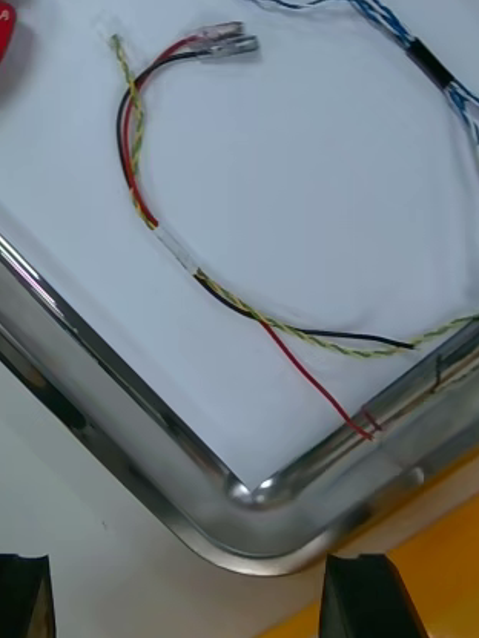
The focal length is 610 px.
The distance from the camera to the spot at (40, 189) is 24.2 cm.
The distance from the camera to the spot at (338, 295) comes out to 24.0 cm.
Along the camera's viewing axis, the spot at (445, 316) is 23.8 cm out.
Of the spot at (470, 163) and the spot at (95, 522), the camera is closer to the spot at (470, 163).
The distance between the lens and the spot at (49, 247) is 25.0 cm.
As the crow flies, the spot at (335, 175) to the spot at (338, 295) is 4.6 cm.
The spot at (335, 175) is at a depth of 22.6 cm.
